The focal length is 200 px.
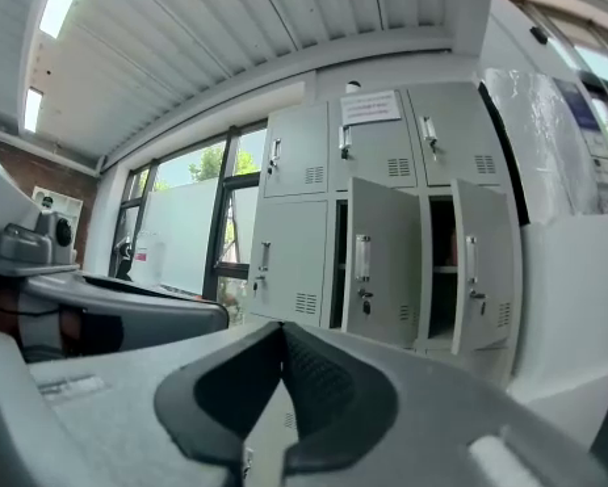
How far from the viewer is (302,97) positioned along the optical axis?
5.150 ft

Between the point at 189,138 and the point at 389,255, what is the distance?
2.752 metres

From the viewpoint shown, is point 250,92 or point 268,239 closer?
point 268,239

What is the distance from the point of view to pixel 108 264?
2625 millimetres

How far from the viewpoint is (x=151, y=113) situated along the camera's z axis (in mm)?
1895

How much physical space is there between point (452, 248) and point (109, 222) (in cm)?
448.2

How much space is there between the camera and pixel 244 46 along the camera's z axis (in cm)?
123.0

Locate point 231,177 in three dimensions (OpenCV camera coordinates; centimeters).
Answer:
(-72.1, -65.3, 182.2)

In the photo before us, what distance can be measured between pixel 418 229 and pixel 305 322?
1.528 ft

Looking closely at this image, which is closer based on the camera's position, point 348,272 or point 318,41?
point 348,272

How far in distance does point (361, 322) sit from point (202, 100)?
245.9cm

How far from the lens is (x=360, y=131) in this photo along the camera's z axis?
67.3cm

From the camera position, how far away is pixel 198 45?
111.6 cm

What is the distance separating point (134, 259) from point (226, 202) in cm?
100.7

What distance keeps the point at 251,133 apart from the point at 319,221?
181.5 centimetres

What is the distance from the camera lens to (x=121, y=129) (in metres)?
2.045

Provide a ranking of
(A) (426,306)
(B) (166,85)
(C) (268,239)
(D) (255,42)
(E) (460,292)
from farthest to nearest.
1. (B) (166,85)
2. (D) (255,42)
3. (C) (268,239)
4. (A) (426,306)
5. (E) (460,292)

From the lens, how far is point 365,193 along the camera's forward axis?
1.616 feet

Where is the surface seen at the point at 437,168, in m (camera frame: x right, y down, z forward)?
(0.447, -0.234, 0.565)

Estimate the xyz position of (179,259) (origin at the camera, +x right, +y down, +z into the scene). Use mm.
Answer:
(-1433, 211, 2038)

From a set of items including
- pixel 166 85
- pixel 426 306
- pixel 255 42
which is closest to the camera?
pixel 426 306

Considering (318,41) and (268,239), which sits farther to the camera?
(318,41)

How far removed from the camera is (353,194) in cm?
47.5
